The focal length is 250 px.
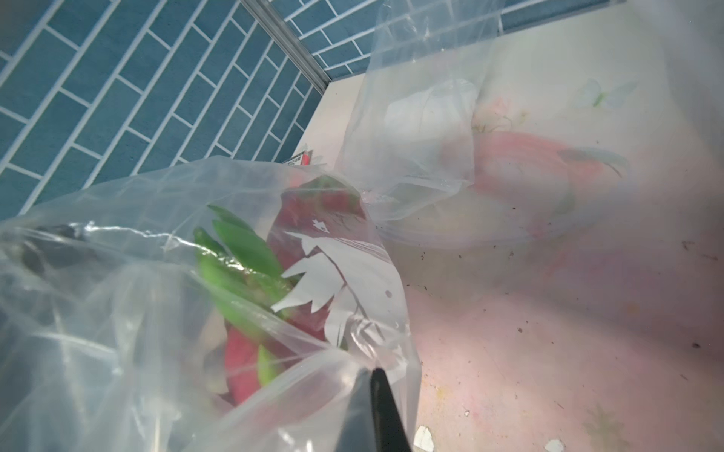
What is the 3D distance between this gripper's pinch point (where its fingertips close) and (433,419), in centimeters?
17.9

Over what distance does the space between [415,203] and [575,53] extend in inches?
9.06

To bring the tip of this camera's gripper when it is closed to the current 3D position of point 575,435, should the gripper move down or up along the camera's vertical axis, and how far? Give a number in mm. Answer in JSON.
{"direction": "down", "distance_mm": 80}

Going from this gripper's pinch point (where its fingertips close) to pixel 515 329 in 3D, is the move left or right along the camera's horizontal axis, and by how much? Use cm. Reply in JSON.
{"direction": "right", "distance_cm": 12.8}

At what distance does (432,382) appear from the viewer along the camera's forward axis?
0.240 meters

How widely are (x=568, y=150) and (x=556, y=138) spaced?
0.72 inches

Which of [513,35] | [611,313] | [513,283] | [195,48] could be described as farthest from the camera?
[195,48]

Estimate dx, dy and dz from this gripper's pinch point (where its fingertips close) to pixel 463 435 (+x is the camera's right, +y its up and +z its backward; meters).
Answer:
(0.081, -0.105, -0.116)

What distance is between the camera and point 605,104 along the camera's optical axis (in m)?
0.244

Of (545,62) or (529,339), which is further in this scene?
(545,62)

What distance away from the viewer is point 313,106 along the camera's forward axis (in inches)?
26.61

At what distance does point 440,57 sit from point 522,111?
180mm

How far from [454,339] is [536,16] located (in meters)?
0.404

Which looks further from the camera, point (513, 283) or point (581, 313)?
point (513, 283)

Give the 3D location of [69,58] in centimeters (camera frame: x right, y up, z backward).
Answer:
(-44.0, 24.3, -37.8)

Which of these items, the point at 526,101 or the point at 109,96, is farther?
the point at 109,96

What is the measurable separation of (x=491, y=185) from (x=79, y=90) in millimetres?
609

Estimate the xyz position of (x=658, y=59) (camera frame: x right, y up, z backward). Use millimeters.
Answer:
(269, 150, -233)

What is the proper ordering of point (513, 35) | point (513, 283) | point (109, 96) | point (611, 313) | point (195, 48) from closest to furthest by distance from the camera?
1. point (611, 313)
2. point (513, 283)
3. point (513, 35)
4. point (109, 96)
5. point (195, 48)

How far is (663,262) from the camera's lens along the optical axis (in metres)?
0.183

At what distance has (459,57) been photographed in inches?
14.81

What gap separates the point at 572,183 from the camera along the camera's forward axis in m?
0.235

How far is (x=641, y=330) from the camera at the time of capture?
0.177m

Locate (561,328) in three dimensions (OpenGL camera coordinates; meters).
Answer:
(0.155, -0.070, -0.202)

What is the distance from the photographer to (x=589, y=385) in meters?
0.182

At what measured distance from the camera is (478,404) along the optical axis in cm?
21.4

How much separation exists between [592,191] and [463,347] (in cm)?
17.4
